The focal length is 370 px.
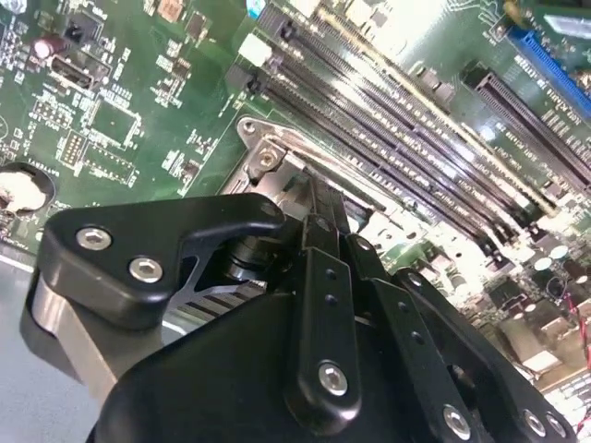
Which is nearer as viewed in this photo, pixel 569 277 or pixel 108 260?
pixel 108 260

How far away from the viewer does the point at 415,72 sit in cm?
14.0

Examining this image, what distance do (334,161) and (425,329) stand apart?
88 mm

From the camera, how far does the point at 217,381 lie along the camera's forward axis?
0.060 metres

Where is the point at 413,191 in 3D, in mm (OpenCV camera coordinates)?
(55, -13, 168)

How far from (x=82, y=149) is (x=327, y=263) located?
0.122 m

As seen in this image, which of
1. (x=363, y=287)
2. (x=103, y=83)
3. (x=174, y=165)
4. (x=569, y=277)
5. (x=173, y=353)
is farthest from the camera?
(x=569, y=277)

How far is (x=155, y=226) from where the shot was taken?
8.3cm

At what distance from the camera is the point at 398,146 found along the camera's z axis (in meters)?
0.154

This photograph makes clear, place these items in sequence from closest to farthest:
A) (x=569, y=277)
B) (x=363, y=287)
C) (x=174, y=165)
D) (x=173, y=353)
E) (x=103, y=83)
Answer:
(x=173, y=353)
(x=363, y=287)
(x=103, y=83)
(x=174, y=165)
(x=569, y=277)

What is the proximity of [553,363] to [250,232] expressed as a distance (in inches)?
7.97

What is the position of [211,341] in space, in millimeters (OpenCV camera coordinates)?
(-15, 23, 68)

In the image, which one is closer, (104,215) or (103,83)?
(104,215)

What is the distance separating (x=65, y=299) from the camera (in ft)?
0.225

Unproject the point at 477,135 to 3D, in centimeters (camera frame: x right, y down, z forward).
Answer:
(7.9, -3.6, 15.5)

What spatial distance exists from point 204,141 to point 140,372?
11.4 centimetres

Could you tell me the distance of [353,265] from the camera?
0.112 m

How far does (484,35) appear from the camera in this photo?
133 millimetres

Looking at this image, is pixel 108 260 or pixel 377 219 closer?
pixel 108 260

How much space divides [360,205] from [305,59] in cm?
6.9

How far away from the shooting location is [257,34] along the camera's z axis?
0.119m

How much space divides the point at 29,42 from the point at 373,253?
0.144 metres

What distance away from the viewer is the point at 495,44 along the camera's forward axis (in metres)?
0.135
